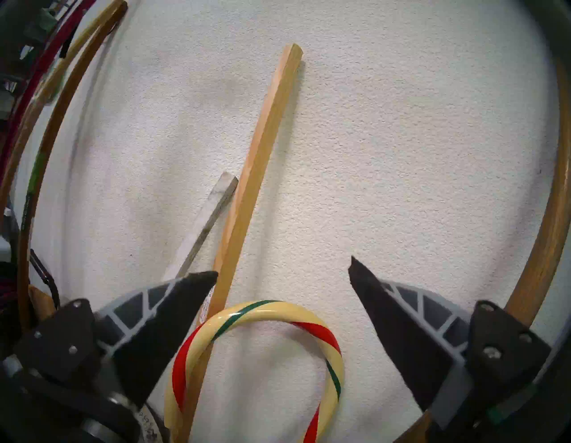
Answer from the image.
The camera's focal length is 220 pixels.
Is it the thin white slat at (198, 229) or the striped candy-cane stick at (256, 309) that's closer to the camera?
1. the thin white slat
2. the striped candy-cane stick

2

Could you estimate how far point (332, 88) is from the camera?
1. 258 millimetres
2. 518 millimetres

1

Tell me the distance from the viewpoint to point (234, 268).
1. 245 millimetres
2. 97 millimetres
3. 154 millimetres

1

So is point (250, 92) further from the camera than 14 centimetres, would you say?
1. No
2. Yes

2

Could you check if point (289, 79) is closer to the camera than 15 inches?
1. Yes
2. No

1

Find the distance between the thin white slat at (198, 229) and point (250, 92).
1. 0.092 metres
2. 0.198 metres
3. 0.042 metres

2

